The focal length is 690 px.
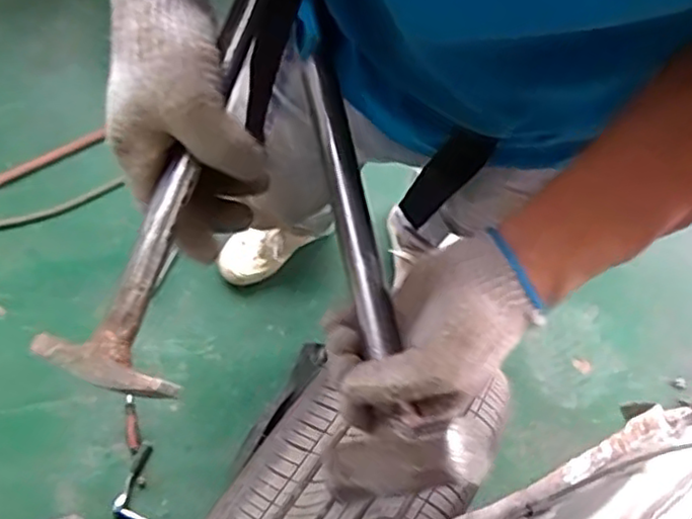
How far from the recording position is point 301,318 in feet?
4.41

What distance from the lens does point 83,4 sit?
1.49 m

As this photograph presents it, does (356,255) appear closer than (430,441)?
No

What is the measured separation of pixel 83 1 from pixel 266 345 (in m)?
0.83

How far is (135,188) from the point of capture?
40.7 centimetres

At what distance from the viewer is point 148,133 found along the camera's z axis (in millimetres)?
399

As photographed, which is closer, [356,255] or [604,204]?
[604,204]

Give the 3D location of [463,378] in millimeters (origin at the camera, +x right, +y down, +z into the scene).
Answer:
(68, 71, 402)

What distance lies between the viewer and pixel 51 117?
144.0 cm

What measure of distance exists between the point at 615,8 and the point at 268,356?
3.535 ft

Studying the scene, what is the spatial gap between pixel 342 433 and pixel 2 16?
4.136ft

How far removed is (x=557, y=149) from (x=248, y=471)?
0.43m

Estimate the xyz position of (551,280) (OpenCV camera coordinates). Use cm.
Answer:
(11.6, 1.4, 39.8)

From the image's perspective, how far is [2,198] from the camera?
1368 millimetres

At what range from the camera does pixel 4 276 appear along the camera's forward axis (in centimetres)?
132.2

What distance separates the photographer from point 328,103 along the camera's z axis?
0.52 m

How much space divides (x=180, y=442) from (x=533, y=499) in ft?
2.77

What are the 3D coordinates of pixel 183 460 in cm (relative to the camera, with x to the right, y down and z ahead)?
(-30.8, 38.4, 126.3)

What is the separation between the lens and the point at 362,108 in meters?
0.56

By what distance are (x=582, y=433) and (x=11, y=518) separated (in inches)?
42.79
